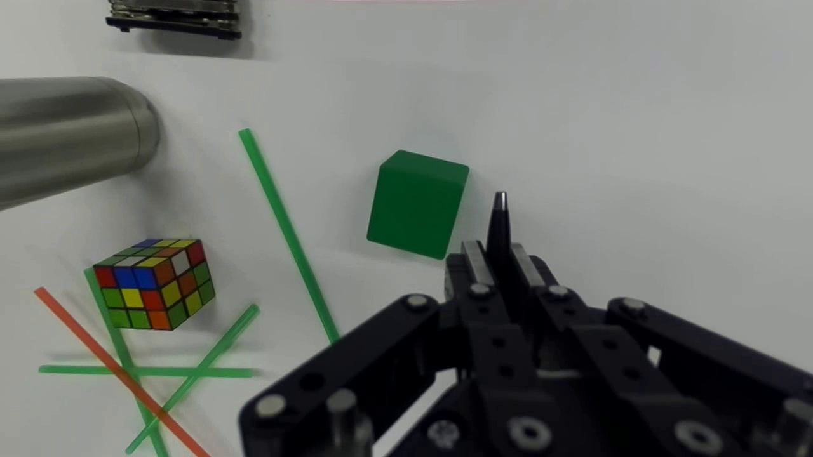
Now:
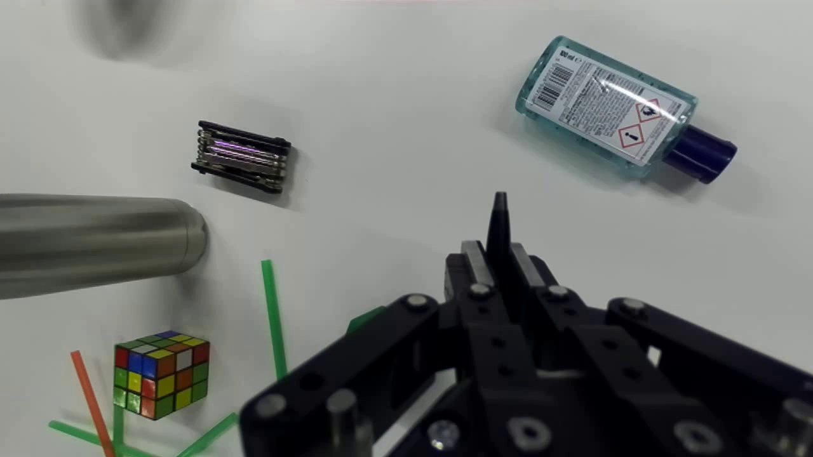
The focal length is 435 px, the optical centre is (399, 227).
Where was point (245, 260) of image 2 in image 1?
[215, 137]
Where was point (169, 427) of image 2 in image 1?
[182, 336]
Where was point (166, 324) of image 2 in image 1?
[141, 232]
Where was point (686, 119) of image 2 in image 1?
out of view
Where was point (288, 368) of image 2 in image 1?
[302, 244]
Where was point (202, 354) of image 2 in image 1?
[198, 253]
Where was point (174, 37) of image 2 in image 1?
out of view
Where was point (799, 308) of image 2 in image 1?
out of view
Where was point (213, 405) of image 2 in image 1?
[225, 303]
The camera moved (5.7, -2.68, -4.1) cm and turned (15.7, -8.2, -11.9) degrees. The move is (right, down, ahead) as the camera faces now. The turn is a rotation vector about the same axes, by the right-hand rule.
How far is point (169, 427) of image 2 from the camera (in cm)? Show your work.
Same point in image 1: (182, 336)
Lens distortion: small
Corrected for the turn = (182, 336) rotated by (-15.7, 8.2, 11.9) degrees = (208, 418)
Shift in x = 208 - 169 = 39 px
Pixels from centre = 208 - 399 = -191 px
Depth = (focal length * move right - pixels from centre * move ahead) / shift = (435 * 5.7 - (-191) * (-4.1)) / 39 = (2479.5 - 783.1) / 39 = 1696.4 / 39 = 43.5 cm
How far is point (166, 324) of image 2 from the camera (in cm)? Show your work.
Same point in image 1: (141, 232)
Lens distortion: small
Corrected for the turn = (141, 232) rotated by (-15.7, 8.2, 11.9) degrees = (206, 303)
Shift in x = 206 - 166 = 40 px
Pixels from centre = 206 - 399 = -193 px
Depth = (focal length * move right - pixels from centre * move ahead) / shift = (435 * 5.7 - (-193) * (-4.1)) / 40 = (2479.5 - 791.3) / 40 = 1688.2 / 40 = 42.2 cm
